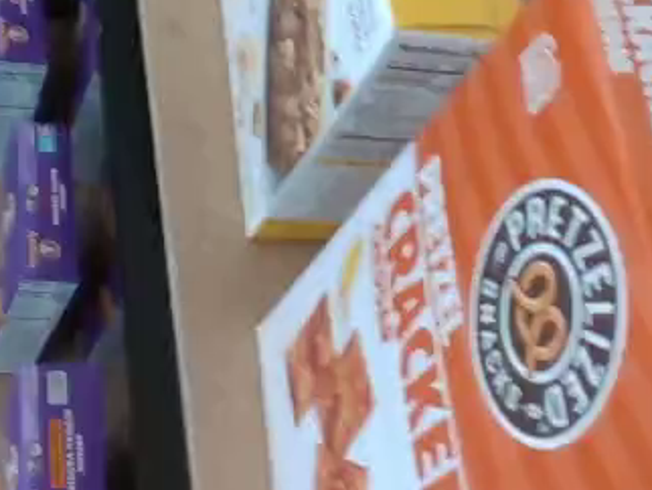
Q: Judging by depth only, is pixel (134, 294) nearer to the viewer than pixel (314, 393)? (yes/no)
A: no
